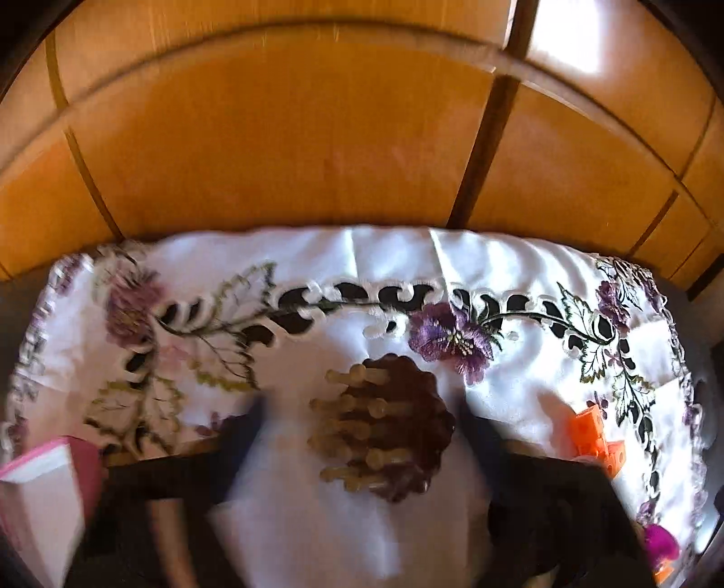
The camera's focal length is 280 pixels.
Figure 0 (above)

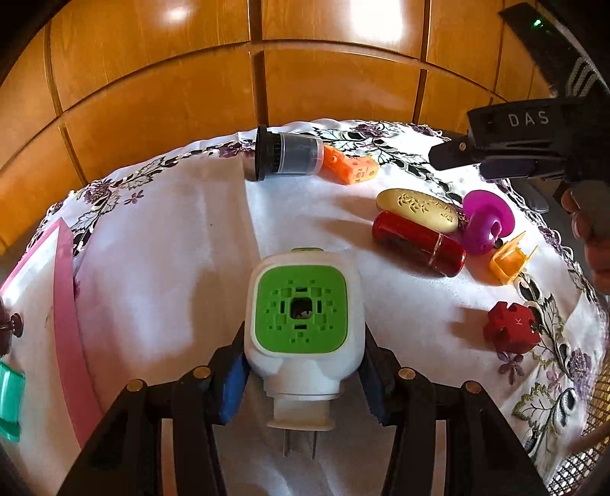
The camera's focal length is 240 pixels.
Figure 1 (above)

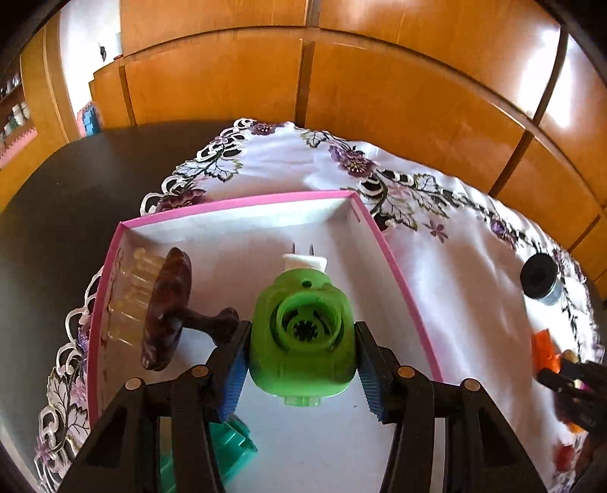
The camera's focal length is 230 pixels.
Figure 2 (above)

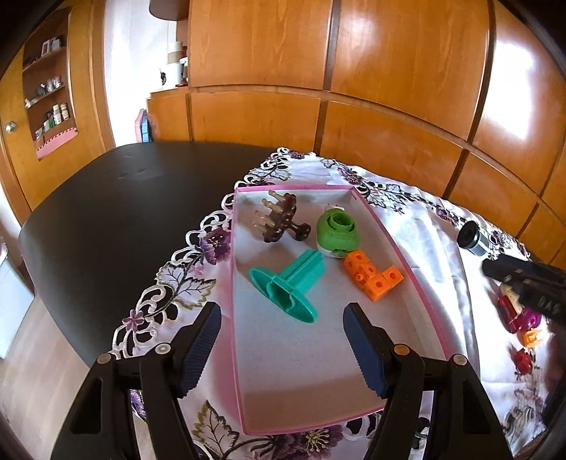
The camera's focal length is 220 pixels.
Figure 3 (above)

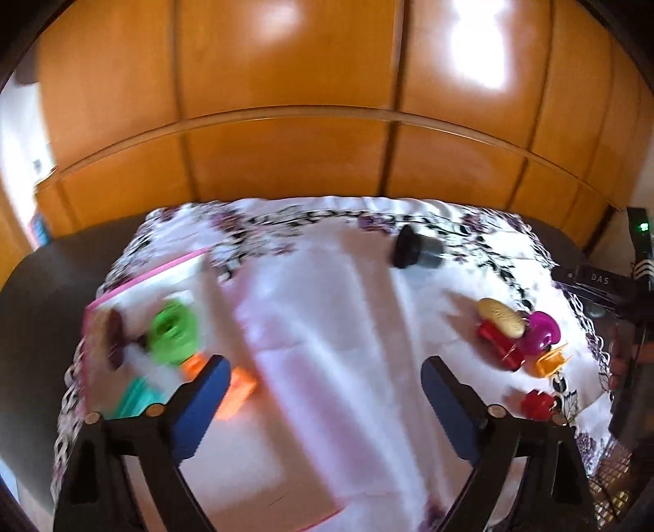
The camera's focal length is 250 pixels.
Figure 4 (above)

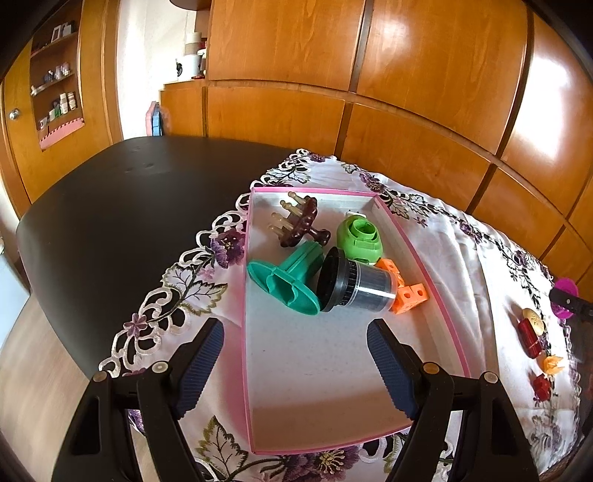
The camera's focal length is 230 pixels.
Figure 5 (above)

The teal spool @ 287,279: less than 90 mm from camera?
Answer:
Nope.
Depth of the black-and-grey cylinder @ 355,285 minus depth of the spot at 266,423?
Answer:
47 mm.
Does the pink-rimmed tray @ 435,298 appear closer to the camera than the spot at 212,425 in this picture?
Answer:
Nope.
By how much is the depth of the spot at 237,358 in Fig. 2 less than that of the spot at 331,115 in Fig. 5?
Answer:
363 mm.
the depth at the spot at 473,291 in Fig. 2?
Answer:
172 mm.
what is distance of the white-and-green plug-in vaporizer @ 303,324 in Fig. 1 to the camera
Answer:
88 mm.
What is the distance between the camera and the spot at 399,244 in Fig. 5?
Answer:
271 mm.
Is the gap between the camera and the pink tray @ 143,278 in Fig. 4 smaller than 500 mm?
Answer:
Yep.
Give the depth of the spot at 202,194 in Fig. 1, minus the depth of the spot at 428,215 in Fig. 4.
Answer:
-208 mm.
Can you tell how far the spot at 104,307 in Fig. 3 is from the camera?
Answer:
189 mm.
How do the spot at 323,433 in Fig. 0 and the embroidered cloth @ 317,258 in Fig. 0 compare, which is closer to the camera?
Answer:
The spot at 323,433 in Fig. 0.
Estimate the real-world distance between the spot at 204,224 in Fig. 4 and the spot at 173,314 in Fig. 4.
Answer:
208 mm.
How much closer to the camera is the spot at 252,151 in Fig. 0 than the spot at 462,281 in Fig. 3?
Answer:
67 mm.
